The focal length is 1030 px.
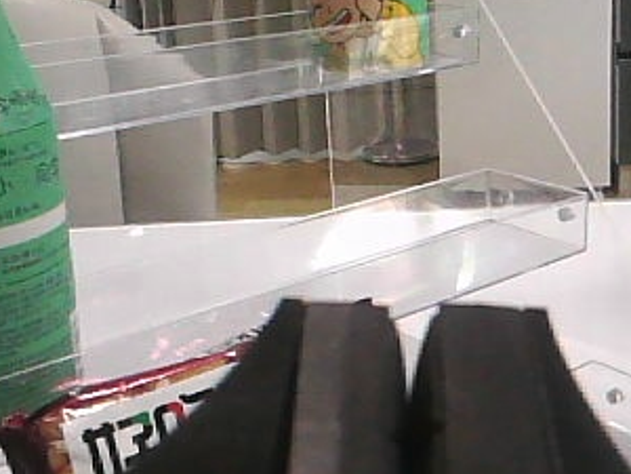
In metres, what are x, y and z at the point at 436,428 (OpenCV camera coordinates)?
(0.010, 0.016, 0.088)

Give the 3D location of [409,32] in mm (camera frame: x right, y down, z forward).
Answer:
(48, -106, 530)

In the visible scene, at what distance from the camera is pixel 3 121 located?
356mm

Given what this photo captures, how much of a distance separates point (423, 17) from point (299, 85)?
0.087m

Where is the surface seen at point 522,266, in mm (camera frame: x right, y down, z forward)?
(104, 15, 514)

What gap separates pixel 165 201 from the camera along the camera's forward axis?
1.749 m

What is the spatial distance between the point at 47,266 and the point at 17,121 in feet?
0.176

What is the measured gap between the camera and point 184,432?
0.284 ft

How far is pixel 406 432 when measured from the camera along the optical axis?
0.095 meters

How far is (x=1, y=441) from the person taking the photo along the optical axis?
1.140 feet

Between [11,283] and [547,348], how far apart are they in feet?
0.971

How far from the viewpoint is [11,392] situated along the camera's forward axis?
0.372 m

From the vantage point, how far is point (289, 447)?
0.088m

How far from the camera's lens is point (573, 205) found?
533mm

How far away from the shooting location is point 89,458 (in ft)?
1.139
